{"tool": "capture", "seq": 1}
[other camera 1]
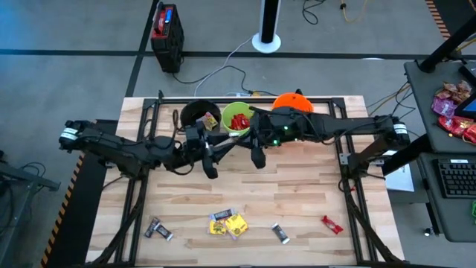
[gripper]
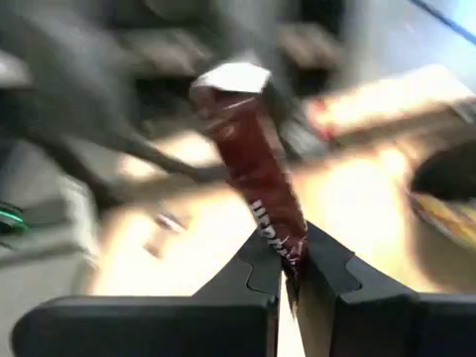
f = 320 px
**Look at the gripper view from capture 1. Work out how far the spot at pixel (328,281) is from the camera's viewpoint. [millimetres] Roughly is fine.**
Looks like 63 millimeters.

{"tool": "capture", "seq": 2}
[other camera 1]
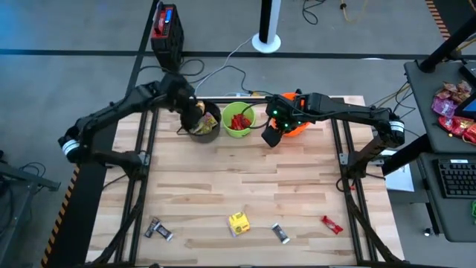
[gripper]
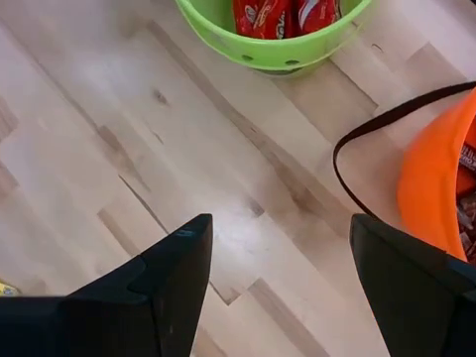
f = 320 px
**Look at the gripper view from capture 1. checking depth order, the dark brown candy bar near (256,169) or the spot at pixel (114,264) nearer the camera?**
The dark brown candy bar near (256,169).

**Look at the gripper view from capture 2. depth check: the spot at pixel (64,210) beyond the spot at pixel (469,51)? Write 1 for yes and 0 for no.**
1

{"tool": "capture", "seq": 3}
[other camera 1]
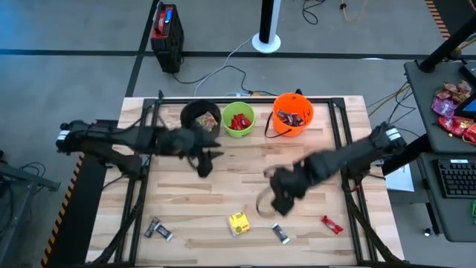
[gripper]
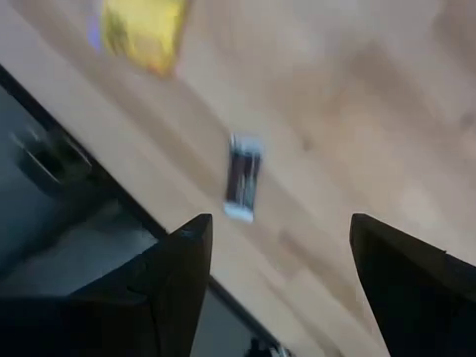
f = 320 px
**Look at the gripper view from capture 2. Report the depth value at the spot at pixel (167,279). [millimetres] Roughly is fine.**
About 66 millimeters.

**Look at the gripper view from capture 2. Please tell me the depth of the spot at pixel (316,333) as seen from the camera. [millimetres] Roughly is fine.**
The depth is 297 millimeters.

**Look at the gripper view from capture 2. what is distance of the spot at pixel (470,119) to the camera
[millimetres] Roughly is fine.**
The depth is 155 millimeters.

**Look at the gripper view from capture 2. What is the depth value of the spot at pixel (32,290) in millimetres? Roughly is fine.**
About 346 millimeters from the camera.

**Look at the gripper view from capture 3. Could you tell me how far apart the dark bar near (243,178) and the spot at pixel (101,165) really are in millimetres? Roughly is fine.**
Looks like 162 millimeters.

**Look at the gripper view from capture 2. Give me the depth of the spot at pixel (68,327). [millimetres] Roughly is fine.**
Close to 37 millimeters.

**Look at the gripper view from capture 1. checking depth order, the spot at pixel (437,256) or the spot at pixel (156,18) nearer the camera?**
The nearer one is the spot at pixel (156,18).

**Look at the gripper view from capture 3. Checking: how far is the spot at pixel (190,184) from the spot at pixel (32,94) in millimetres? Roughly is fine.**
Somewhere around 194 millimeters.

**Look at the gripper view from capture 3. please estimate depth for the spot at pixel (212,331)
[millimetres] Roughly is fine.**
Roughly 403 millimeters from the viewpoint.

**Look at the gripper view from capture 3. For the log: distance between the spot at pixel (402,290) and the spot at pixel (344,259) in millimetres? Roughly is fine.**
~242 millimeters

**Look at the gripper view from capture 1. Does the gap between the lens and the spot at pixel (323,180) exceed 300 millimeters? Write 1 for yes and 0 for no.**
1

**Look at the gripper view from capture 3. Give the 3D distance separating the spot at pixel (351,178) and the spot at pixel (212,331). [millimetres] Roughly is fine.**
I get 264 millimeters.

